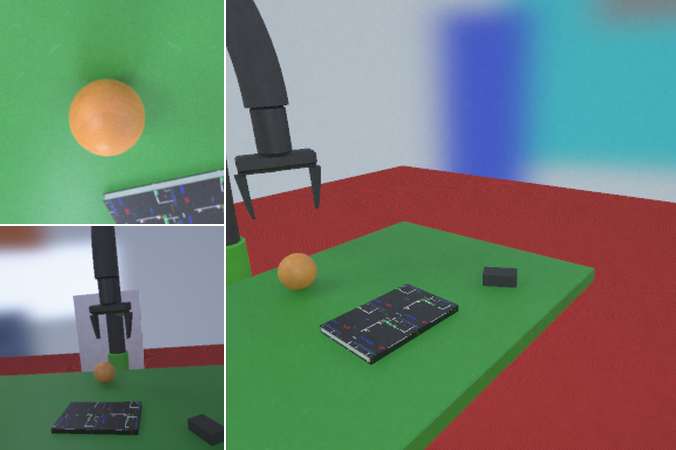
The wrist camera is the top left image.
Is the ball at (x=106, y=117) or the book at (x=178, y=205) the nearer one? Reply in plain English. Comparing the ball at (x=106, y=117) and the book at (x=178, y=205), the smaller distance from the camera belongs to the ball.
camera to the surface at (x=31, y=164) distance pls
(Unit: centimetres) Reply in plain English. The distance between the lens and the surface at (x=31, y=164) is 29.9 cm.
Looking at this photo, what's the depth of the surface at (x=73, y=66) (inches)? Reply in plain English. Along the camera's viewing axis, the surface at (x=73, y=66) is 8.5 in out.
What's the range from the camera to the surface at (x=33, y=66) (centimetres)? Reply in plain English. Measured from the camera, the surface at (x=33, y=66) is 21.3 cm away.
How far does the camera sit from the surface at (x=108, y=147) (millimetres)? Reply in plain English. From the lens, the surface at (x=108, y=147) is about 188 mm away.
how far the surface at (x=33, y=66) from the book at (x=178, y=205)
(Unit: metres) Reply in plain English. Between the surface at (x=33, y=66) and the book at (x=178, y=205), the distance is 0.270 m.
